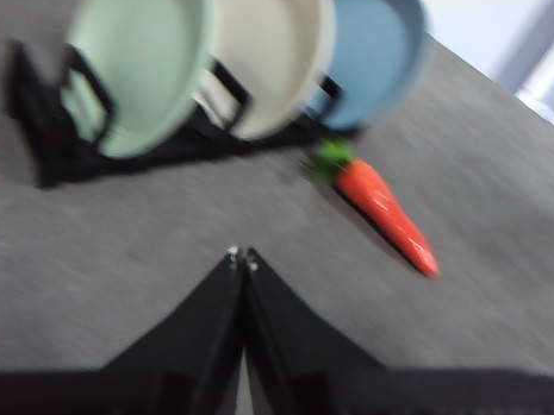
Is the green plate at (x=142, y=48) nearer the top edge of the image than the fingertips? Yes.
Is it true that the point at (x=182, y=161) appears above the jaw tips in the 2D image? Yes.
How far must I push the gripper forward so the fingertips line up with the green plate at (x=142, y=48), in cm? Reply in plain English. In the pointing direction, the distance still to close between the jaws and the green plate at (x=142, y=48) is 41 centimeters.
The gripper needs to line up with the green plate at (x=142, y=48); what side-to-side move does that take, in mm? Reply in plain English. For the fingers to line up with the green plate at (x=142, y=48), the hand should shift 97 millimeters left.
